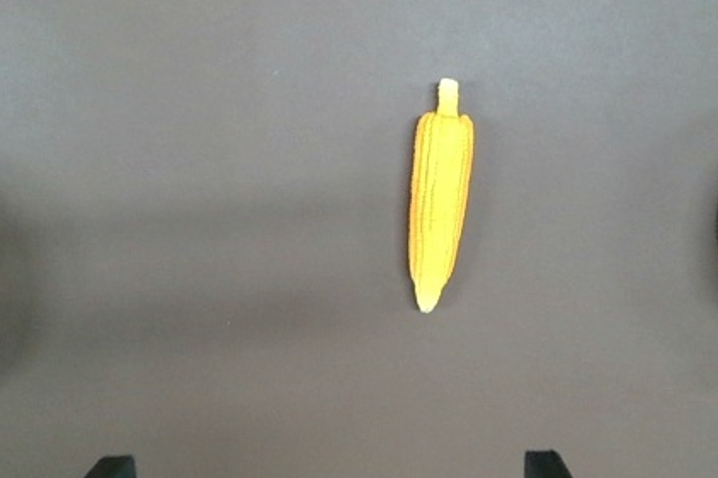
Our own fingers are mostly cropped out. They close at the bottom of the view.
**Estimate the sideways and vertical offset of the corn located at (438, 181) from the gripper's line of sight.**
right by 6.8 cm, up by 4.7 cm

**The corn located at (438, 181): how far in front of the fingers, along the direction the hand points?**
around 41.9 cm

